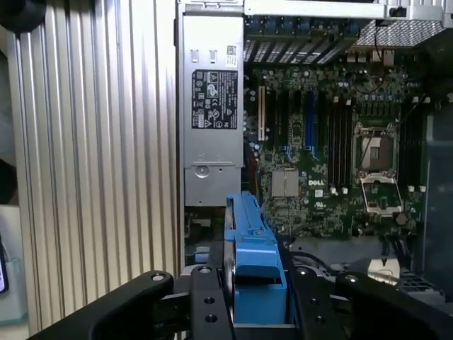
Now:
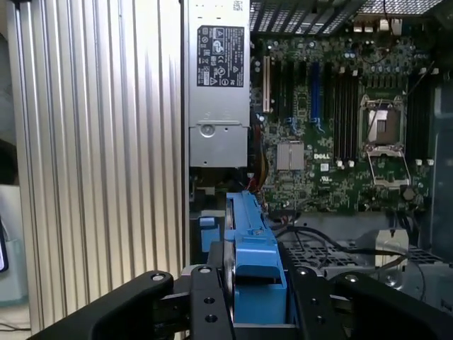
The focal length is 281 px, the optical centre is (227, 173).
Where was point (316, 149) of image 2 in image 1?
[311, 176]
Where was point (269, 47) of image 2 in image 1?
[264, 76]
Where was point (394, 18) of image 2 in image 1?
[386, 50]
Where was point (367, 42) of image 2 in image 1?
[361, 72]
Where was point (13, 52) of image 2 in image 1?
[13, 81]
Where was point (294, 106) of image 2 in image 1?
[288, 134]
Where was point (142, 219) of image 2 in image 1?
[140, 244]
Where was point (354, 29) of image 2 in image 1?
[348, 59]
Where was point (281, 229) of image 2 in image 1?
hidden
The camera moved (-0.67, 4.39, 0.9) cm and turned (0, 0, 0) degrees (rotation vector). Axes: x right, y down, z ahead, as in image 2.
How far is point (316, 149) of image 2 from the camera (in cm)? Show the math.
In image 1: (311, 176)
Lens distortion: small
Corrected for the turn = (311, 176) rotated by (0, 0, 0) degrees = (311, 176)
Shift in y = 176 - 149 = 27 px
Pixels from centre = 176 - 173 = 3 px
Depth = (focal length · move down - pixels from centre · move ahead) / shift = (281 · 4.39 - 3 · 0.9) / 27 = (1233.59 - 2.7) / 27 = 1230.89 / 27 = 45.6 cm
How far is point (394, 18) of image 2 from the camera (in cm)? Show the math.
In image 1: (386, 50)
Lens distortion: small
Corrected for the turn = (386, 50) rotated by (0, 0, 0) degrees = (386, 50)
Shift in y = 50 - 18 = 32 px
Pixels from centre = 50 - 173 = -123 px
Depth = (focal length · move down - pixels from centre · move ahead) / shift = (281 · 4.39 - (-123) · 0.9) / 32 = (1233.59 - (-110.7)) / 32 = 1344.29 / 32 = 42.0 cm
